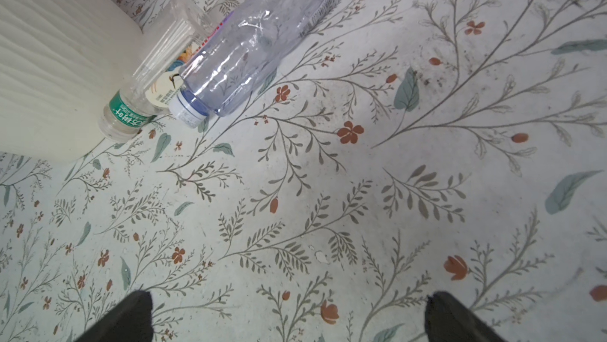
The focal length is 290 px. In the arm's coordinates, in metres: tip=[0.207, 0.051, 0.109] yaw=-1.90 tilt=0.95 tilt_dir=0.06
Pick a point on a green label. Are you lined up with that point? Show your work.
Green label: at (129, 112)
Spot straight below the gripper: (367, 289)
Offset right in the image: about -0.223 m
Offset up in the image: about 0.154 m
Image right, in the arm's axes = (cos(yaw), sin(yaw)) = (cos(-1.90), sin(-1.90)) = (-0.323, -0.946)
Image up, in the arm's axes = (-sin(yaw), cos(yaw)) = (0.946, -0.323)
Move = offset right * image right + offset up * image up = -0.223 * (-0.323, -0.946) + 0.154 * (0.946, -0.323) = (0.218, 0.161) m
Goal = tip + move = (0.207, 0.051) + (0.218, 0.161) = (0.425, 0.212) m
Length of the move = sqrt(0.218^2 + 0.161^2) = 0.271 m
Lined up (within 0.02 m)? 0.271 >= 0.02, so no
